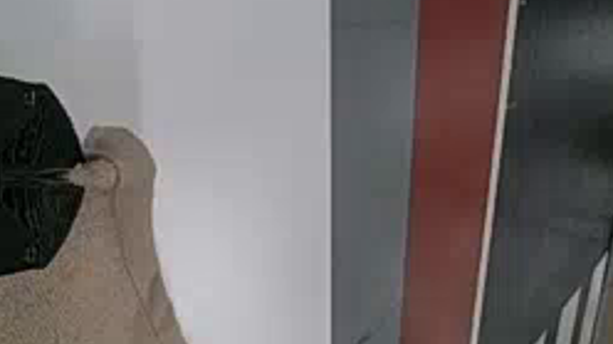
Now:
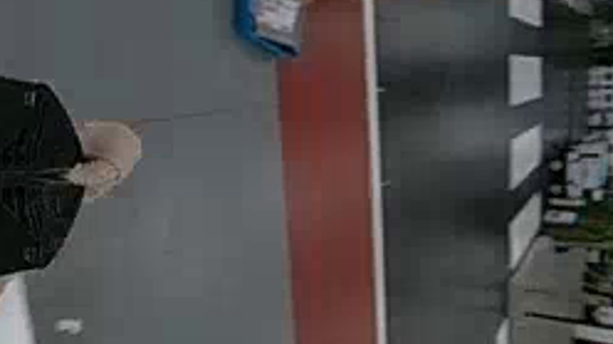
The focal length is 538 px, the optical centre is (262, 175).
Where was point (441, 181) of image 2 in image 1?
[568, 106]
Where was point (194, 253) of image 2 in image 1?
hidden
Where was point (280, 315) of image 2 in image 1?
[395, 230]
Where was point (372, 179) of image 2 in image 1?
[499, 100]
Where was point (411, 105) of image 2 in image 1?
[554, 21]
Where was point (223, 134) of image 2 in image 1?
[364, 48]
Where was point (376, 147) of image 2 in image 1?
[509, 66]
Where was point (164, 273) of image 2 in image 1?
hidden
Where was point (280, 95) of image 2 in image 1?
[422, 7]
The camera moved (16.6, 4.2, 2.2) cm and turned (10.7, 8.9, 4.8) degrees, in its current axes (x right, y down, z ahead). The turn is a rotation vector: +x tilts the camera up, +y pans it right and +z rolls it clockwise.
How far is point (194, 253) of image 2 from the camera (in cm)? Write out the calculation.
In image 1: hidden, so can't triangulate
Depth ≈ 173.1 cm
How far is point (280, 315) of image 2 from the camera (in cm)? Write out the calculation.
In image 1: (395, 230)
Lens distortion: small
Without the rotation = (395, 230) rotated by (-10.7, -8.9, -4.8) degrees = (320, 324)
Disparity in x = 320 - 280 = 40 px
Pixels from centre = 320 - 262 = 58 px
Depth = (focal length × move right - pixels from centre × move ahead) / disparity = (538 × 16.6 - 58 × 2.2) / 40 = (8930.8 - 127.6) / 40 = 8803.2 / 40 = 220.1 cm
